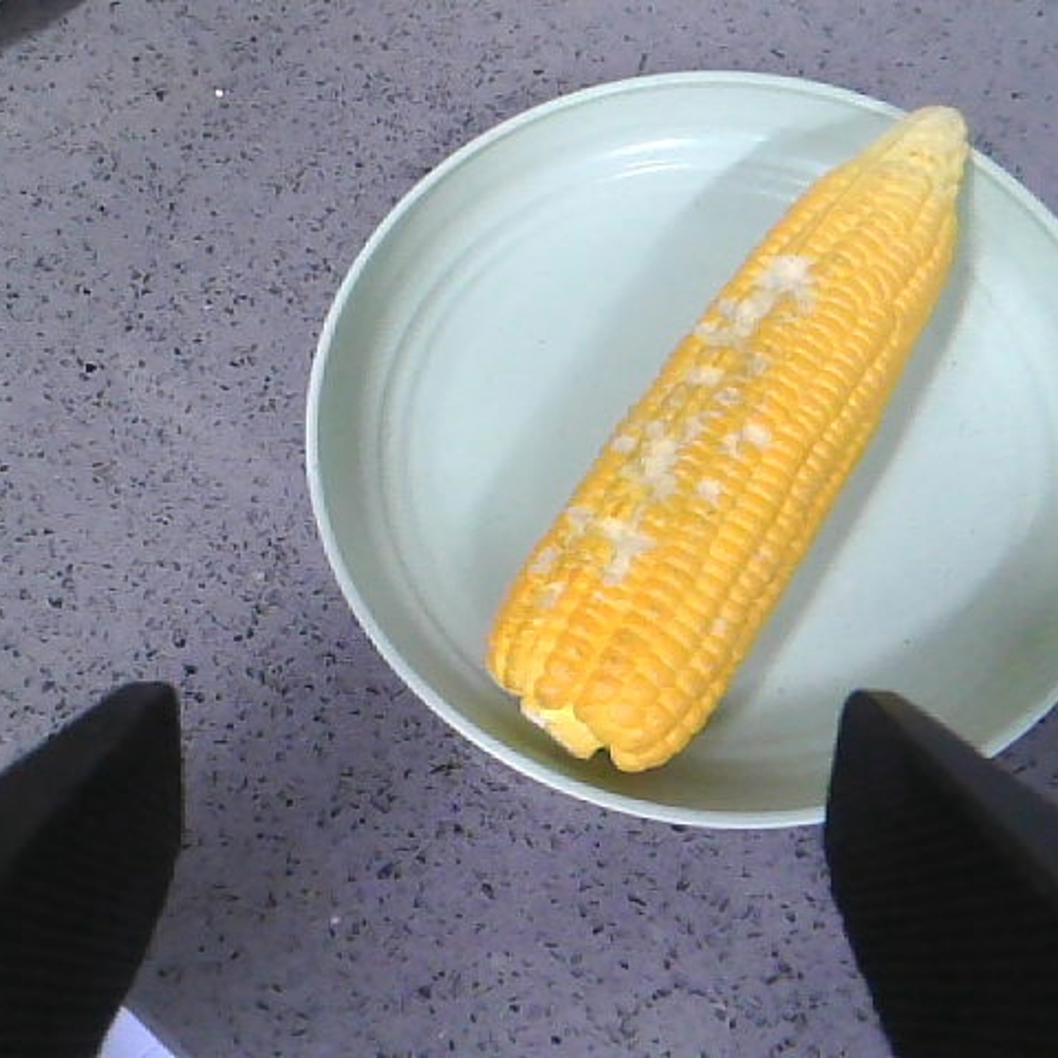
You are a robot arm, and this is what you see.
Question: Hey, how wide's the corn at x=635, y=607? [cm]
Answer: Approx. 4.6 cm.

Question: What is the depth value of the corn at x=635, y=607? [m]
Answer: Approx. 0.220 m.

